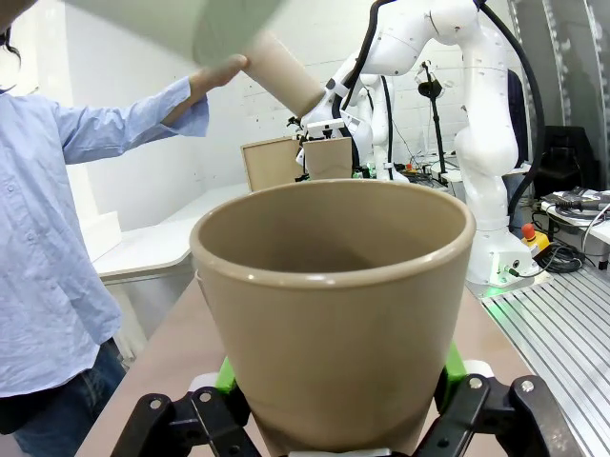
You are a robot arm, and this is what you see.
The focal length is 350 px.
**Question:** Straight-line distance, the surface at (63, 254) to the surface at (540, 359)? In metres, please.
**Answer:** 0.904 metres

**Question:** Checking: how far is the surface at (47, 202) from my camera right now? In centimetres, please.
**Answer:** 48.7 centimetres

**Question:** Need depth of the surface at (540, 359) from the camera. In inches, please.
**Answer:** 20.4 inches

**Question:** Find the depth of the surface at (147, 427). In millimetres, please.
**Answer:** 82 millimetres

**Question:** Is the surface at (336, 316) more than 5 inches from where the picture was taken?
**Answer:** no

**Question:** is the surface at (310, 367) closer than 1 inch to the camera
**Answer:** no

